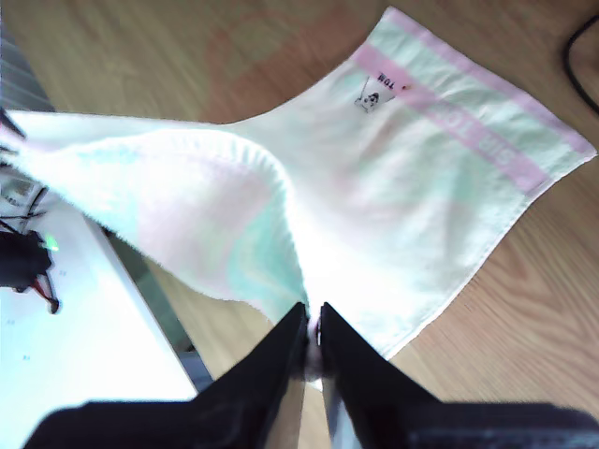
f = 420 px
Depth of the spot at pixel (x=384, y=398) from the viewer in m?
0.078 metres
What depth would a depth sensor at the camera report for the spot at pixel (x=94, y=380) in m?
0.455 metres
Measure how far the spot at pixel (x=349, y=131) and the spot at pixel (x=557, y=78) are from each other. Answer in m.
0.180 metres
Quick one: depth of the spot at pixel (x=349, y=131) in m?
0.411 metres
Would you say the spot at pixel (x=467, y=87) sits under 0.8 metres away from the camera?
Yes
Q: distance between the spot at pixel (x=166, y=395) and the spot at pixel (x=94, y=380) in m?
0.090 metres
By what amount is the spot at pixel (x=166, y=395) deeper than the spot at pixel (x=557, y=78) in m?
0.071 metres
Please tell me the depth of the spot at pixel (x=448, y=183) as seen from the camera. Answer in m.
0.374 metres
